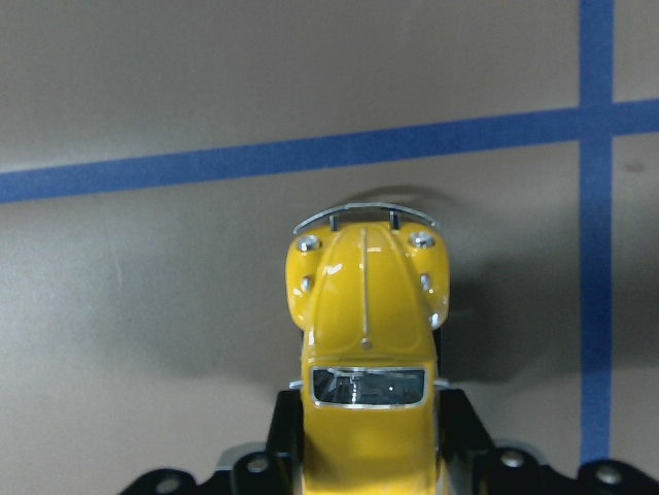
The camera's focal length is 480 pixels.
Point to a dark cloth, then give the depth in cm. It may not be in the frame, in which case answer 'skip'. skip
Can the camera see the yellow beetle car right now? yes
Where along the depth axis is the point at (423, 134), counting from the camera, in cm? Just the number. 15.2
